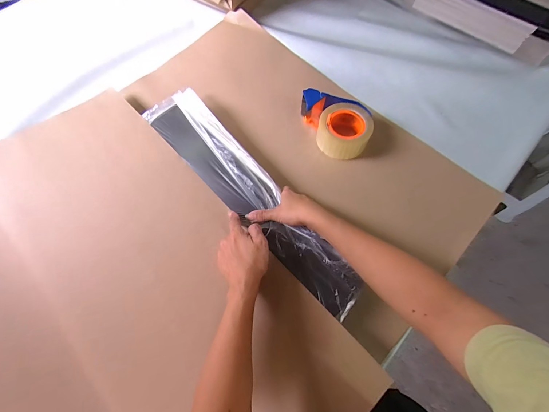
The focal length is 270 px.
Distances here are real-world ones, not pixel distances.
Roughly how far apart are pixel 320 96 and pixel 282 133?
0.106 metres

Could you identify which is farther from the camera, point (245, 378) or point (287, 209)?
point (287, 209)

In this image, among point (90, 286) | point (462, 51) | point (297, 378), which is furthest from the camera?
point (462, 51)

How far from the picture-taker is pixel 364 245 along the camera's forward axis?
348 millimetres

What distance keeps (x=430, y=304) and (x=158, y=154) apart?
1.619 ft

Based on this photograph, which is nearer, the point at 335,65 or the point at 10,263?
the point at 10,263

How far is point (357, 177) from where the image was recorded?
539 millimetres

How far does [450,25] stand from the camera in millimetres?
653

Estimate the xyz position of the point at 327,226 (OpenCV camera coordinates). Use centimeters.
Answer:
(7.6, 3.0, 38.5)

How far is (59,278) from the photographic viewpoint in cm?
43.5

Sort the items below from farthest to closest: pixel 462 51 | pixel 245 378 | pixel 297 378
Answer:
1. pixel 462 51
2. pixel 297 378
3. pixel 245 378

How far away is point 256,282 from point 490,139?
1.825ft

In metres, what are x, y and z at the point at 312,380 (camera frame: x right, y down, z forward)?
(0.052, 0.237, 0.367)

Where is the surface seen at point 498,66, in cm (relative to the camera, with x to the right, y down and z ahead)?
(46.3, -28.8, 56.1)

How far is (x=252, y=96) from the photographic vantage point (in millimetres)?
605

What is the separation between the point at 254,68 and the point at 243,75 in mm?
31

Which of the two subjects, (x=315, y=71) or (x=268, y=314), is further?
(x=315, y=71)

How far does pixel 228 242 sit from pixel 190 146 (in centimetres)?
23.2

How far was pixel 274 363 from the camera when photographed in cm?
38.4

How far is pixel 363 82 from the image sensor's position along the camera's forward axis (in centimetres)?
62.6

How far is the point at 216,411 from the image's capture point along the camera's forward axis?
276mm

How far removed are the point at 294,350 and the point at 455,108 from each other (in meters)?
0.581

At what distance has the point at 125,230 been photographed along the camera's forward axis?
455mm
